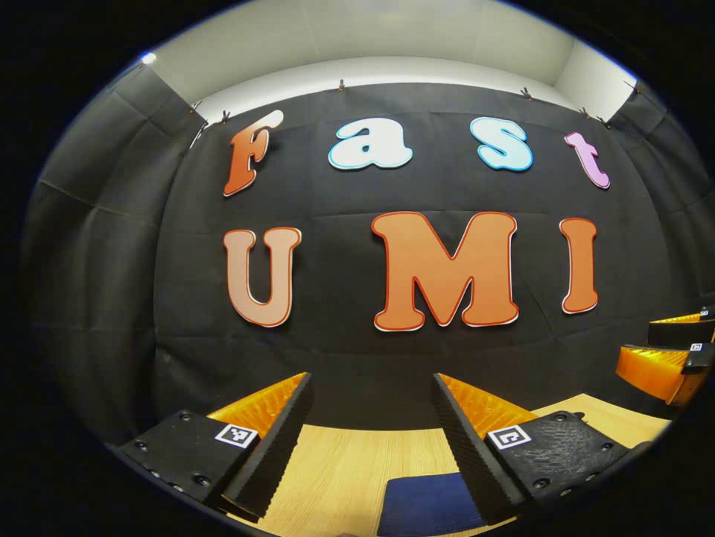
Input: Check which of point (290, 247) and point (459, 275) is farther from the camera.
Output: point (290, 247)
Input: What is the depth value of point (196, 226) (inches)?
Output: 26.1 inches
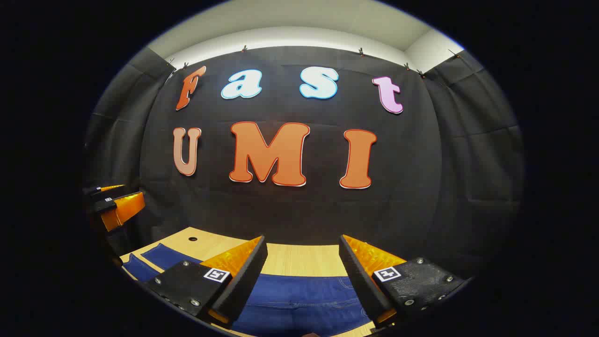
Input: What is the depth value of the table at (299, 259) (inches)?
Output: 22.7 inches
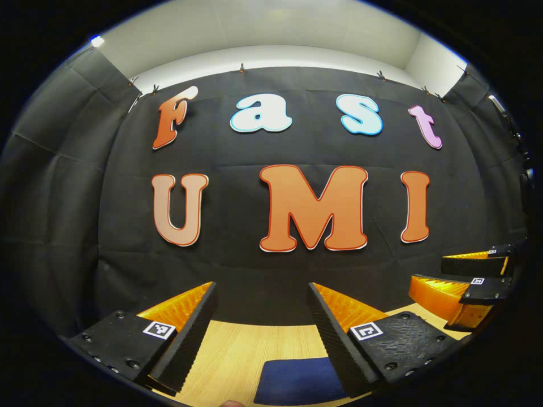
Input: What is the depth value of point (240, 295) (inches)?
Output: 22.6 inches
